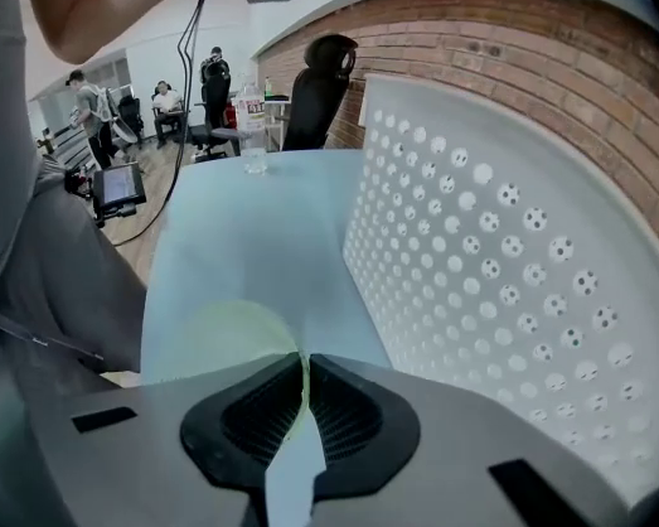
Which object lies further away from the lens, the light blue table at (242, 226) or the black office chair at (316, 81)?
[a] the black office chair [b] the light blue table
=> a
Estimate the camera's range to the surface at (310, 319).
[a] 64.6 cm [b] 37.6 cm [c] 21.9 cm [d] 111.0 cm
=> c
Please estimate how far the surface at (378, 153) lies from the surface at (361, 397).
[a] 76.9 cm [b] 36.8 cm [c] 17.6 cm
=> c
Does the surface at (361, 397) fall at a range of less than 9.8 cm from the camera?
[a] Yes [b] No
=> a
